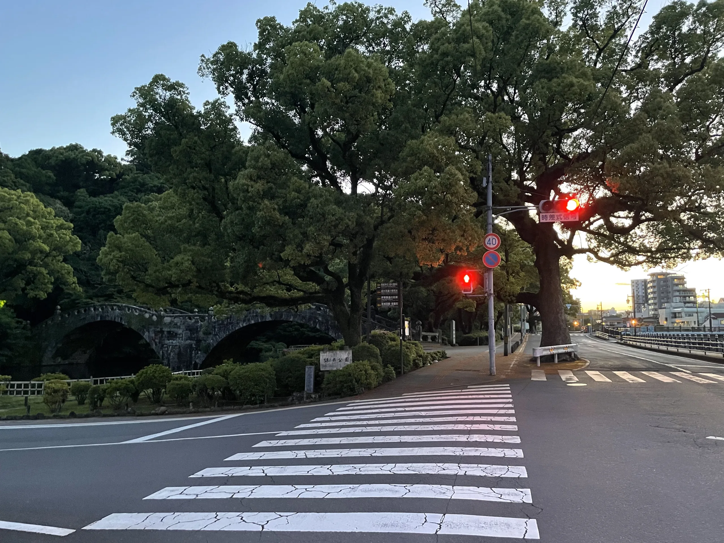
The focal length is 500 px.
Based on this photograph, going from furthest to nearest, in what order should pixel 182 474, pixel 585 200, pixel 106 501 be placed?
pixel 585 200 → pixel 182 474 → pixel 106 501

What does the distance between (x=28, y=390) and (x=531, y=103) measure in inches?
1032

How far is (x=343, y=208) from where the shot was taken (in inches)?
625

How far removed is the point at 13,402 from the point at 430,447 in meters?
21.5

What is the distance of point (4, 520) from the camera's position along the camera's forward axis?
5633 mm

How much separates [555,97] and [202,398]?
1561 cm

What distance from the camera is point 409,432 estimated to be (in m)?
8.89

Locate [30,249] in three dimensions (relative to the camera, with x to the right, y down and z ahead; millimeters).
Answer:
(-26308, -1782, 39656)

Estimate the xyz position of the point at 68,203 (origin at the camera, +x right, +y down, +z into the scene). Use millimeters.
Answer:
(-36493, -8495, 62219)

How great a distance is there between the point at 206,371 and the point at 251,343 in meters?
34.0

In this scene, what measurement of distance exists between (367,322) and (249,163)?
1242 centimetres

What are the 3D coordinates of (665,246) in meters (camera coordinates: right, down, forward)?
(14.34, -1.18, 23.67)

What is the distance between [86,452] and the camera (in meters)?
9.52

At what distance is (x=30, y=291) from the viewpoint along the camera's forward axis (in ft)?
132

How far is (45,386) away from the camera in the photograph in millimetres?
17828

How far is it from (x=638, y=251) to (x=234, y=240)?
18.7 m

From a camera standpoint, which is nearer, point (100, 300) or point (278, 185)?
point (278, 185)

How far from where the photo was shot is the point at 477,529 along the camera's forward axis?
452 centimetres

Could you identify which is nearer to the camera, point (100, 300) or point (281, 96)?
point (281, 96)

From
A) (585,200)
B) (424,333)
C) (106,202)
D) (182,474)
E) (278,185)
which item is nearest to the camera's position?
(182,474)

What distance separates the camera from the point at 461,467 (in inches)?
255

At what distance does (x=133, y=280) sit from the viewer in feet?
61.5
